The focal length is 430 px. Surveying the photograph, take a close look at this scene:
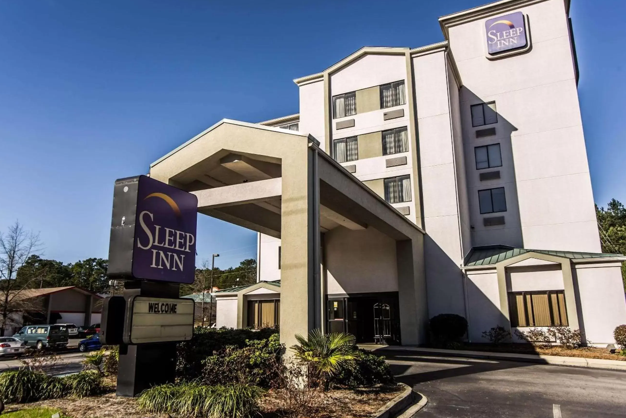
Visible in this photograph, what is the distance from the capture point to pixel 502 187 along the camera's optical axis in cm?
2539

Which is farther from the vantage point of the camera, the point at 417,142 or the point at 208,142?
the point at 417,142

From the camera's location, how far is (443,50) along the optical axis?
24.9m

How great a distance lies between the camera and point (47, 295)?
43931 millimetres

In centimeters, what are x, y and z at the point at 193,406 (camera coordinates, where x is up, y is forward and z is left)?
(-349, 760, 212)

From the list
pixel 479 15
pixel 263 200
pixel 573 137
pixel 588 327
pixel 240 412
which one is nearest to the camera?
pixel 240 412

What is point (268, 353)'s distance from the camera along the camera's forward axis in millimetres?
10439

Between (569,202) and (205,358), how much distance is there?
834 inches

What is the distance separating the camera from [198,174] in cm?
1447

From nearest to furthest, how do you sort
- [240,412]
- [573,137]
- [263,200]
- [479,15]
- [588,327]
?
[240,412] < [263,200] < [588,327] < [573,137] < [479,15]

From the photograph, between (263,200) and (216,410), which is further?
(263,200)

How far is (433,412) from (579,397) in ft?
13.2

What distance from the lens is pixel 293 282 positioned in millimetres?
11222

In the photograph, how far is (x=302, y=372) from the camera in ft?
32.5

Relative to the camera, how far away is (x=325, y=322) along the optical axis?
23.0 metres

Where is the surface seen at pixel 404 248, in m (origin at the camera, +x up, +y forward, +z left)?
(-1.97, 21.59, -4.62)

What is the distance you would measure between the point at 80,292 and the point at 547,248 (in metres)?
46.8

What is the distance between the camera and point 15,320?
37192 millimetres

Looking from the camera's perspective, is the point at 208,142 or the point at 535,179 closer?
the point at 208,142

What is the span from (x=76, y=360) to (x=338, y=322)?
1325cm

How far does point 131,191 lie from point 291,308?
15.7 feet

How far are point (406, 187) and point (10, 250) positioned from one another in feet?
105

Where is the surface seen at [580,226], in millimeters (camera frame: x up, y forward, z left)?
(-928, 22764, -14186)
